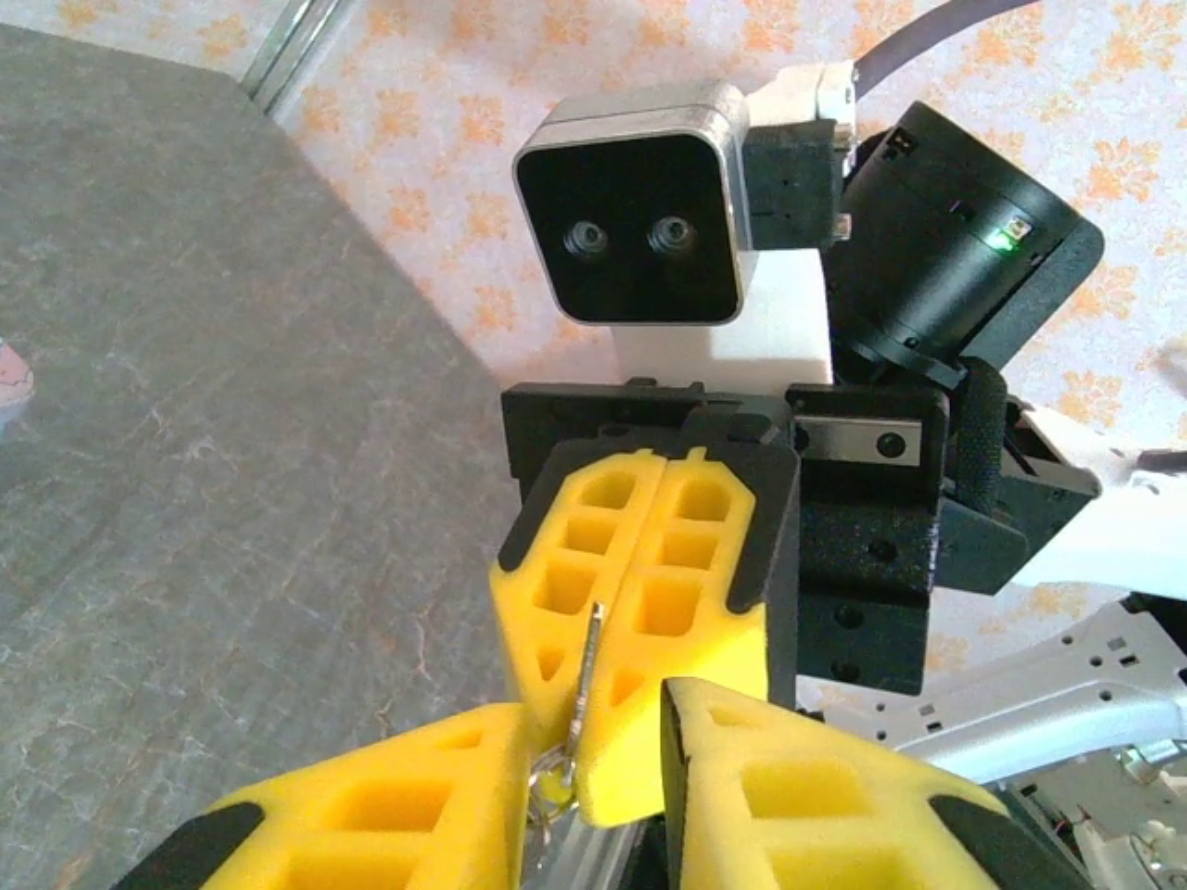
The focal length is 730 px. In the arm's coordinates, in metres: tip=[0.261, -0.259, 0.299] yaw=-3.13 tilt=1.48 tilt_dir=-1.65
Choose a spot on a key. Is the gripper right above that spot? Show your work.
Key: pixel (588, 677)
Spot straight below the gripper: below the picture
Gap right in the picture ≈ 0.005 m
Gap up in the picture ≈ 0.013 m
Picture right, in the arm's axes = (cos(yaw), sin(yaw)) = (cos(-3.13), sin(-3.13)) = (-1.000, -0.012)
Picture up, in the arm's axes = (-sin(yaw), cos(yaw)) = (0.012, -1.000)
Move = gap right × picture right + gap up × picture up = 0.005 × (-1.000, -0.012) + 0.013 × (0.012, -1.000) = (-0.005, -0.013) m
Goal = tip + move = (0.261, -0.259) + (-0.005, -0.013) = (0.256, -0.272) m
Distance to move = √((-0.005)² + (-0.013)²) = 0.014 m
Lined up (within 0.02 m)? 0.014 < 0.02, so yes
